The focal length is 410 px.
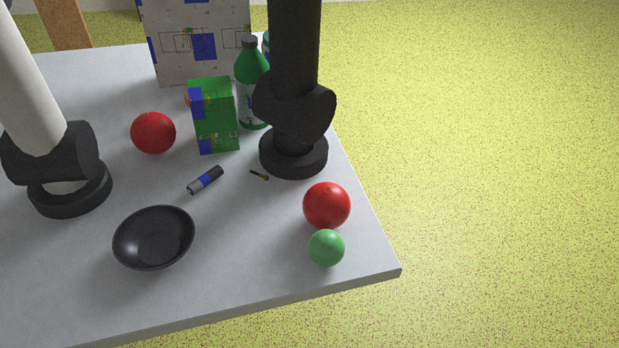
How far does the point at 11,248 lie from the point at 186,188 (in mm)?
273

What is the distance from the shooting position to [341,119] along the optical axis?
2051mm

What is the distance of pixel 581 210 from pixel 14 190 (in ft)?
6.256

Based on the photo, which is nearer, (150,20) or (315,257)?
(315,257)

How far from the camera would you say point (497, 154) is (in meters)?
1.918

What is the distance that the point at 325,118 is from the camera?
704 mm

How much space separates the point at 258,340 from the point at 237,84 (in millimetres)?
844

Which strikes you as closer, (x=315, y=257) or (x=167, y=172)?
(x=315, y=257)

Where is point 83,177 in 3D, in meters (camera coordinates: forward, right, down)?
(0.638, -0.349, 0.006)

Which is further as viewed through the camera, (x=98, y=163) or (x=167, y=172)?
(x=167, y=172)

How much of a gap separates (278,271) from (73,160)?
1.133 ft

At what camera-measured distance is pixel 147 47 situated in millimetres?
1059

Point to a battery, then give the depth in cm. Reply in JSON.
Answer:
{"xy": [204, 179], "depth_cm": 72.1}

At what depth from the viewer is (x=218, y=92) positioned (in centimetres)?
72.0

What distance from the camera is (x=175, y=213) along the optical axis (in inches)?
25.91

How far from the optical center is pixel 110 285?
59.6cm

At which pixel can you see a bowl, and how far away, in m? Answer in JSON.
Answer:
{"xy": [153, 237], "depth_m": 0.651}

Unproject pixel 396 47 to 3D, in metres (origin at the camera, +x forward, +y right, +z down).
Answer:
(2.570, 0.540, -0.786)

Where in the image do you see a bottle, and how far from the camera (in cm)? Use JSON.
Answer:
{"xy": [247, 80], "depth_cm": 76.2}

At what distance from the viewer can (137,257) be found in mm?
624

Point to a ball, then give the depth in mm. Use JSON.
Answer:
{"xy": [326, 248], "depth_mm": 593}
